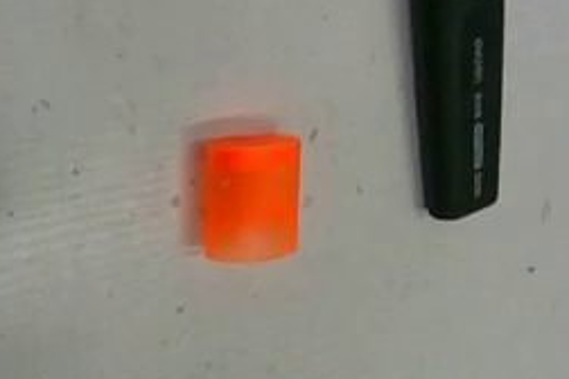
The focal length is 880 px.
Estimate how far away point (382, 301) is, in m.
0.276
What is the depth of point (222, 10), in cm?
21.8
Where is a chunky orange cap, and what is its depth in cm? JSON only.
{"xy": [249, 197], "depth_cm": 22.5}
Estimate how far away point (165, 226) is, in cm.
23.3
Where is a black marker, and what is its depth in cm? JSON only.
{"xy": [459, 68], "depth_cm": 23.9}
